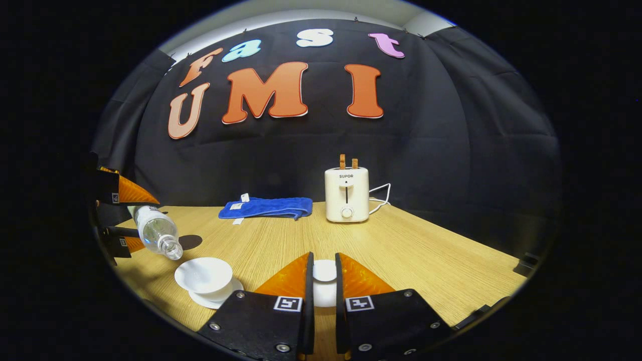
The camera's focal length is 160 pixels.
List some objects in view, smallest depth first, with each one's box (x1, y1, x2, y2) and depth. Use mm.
1. white toaster: [325, 167, 369, 223]; 425 mm
2. orange letter: [222, 62, 308, 124]; 538 mm
3. blue towel: [219, 197, 312, 220]; 550 mm
4. orange letter: [345, 64, 383, 118]; 605 mm

